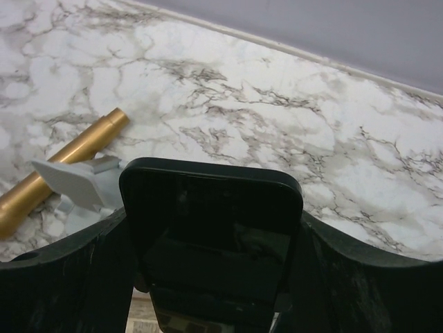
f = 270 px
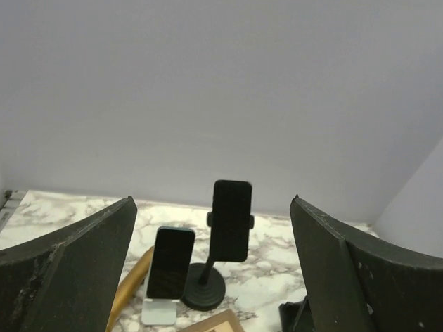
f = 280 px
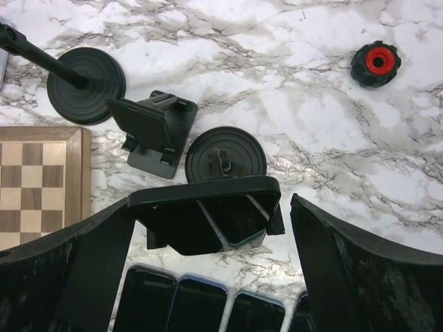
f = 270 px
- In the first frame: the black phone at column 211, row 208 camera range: 105 mm
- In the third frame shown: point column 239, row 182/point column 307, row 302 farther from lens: point column 307, row 302
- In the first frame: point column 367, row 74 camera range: 406 mm
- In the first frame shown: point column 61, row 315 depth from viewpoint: 70 mm
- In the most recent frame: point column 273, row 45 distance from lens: 387 mm
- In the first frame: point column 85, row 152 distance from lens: 343 mm
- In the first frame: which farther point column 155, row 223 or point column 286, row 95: point column 286, row 95
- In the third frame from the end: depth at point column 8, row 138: 372 mm
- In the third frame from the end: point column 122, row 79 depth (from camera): 394 mm
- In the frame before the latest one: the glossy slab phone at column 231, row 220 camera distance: 493 mm
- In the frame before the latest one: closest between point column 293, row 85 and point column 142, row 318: point column 142, row 318
